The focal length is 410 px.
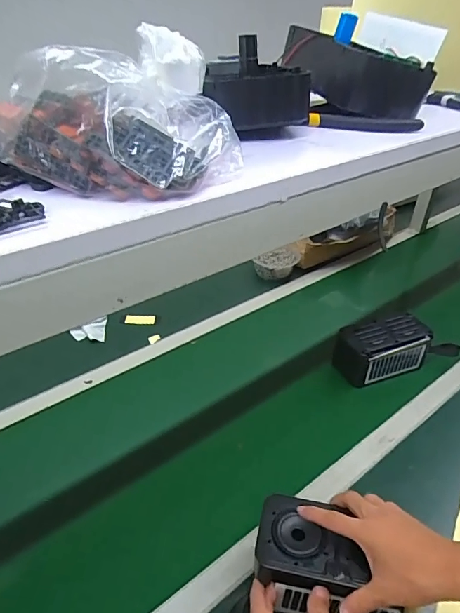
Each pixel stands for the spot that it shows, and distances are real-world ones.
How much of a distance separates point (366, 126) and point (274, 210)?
171 mm

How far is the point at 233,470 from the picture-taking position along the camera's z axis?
683 millimetres

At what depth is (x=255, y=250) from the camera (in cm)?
30.5

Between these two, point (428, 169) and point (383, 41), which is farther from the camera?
point (383, 41)

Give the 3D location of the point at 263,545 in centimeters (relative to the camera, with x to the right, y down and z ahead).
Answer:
(3.8, 27.1, 45.9)

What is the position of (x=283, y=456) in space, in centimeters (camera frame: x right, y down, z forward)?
(9.2, 26.1, 70.6)

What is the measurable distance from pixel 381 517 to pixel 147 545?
36.9cm

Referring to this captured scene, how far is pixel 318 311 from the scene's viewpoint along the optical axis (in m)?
1.232

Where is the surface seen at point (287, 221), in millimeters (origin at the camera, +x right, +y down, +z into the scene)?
(44, -64, 315)

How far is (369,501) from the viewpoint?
0.464 meters

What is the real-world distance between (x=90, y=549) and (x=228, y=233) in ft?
1.831

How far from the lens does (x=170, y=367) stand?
87.3 centimetres

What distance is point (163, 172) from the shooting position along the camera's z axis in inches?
9.62

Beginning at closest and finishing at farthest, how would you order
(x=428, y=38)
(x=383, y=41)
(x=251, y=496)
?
1. (x=428, y=38)
2. (x=383, y=41)
3. (x=251, y=496)

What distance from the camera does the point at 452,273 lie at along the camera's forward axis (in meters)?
1.156

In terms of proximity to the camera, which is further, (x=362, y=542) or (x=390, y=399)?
(x=390, y=399)

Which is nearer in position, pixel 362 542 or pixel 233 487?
pixel 362 542

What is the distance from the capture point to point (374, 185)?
364mm

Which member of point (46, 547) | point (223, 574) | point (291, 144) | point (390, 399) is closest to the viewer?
point (291, 144)

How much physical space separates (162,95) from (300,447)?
0.609 metres

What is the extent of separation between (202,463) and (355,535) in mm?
311

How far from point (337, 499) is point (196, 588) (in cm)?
21.3

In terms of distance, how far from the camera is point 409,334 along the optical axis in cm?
79.9
